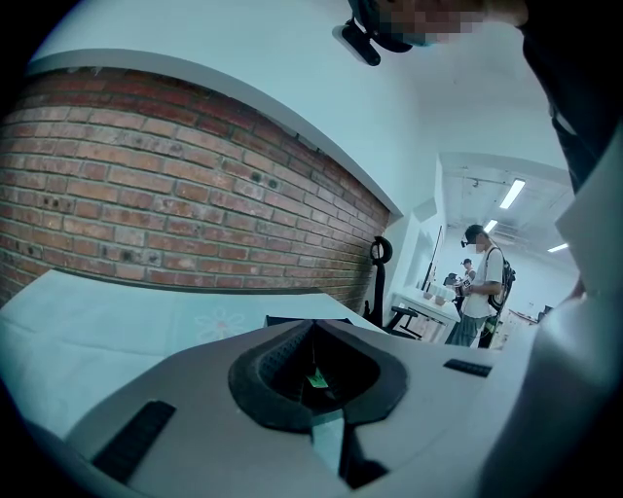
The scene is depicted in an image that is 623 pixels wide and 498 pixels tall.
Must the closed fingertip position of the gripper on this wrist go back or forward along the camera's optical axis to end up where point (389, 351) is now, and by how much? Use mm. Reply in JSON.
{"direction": "back", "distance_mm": 55}

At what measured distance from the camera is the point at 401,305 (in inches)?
45.71

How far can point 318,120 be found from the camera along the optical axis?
425mm

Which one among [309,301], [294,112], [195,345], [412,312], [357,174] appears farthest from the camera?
[412,312]

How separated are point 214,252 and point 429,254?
3249 millimetres

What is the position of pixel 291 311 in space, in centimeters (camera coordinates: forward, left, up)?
(50.5, 7.4, -22.8)

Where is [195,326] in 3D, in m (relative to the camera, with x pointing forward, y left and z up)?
(0.279, 0.285, -0.190)

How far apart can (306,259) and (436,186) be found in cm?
120.8

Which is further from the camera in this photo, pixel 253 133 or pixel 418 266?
pixel 418 266

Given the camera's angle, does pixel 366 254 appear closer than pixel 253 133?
No

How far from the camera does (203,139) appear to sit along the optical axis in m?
0.339

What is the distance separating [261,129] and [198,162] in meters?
0.254

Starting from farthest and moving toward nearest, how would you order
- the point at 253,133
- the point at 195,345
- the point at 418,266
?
the point at 418,266, the point at 253,133, the point at 195,345

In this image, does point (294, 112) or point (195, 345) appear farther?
point (294, 112)

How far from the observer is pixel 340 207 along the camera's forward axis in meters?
0.789

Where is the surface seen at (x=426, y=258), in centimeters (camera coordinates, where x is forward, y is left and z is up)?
(226.9, -208.3, -17.0)

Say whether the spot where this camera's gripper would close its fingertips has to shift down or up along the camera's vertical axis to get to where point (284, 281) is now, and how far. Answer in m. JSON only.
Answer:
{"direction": "down", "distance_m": 0.101}

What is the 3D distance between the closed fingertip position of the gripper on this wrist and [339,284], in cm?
88.5

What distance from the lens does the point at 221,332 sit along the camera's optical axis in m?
0.300

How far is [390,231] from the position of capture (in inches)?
45.89

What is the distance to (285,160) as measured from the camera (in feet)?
1.745

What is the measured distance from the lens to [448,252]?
11.778ft

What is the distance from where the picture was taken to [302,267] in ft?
2.371

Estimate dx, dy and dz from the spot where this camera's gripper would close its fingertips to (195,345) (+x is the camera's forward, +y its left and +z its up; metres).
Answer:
(0.119, 0.256, -0.153)

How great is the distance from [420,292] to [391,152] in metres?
1.474

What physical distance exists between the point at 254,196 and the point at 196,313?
42.3 centimetres

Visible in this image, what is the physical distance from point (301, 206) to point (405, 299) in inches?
46.59
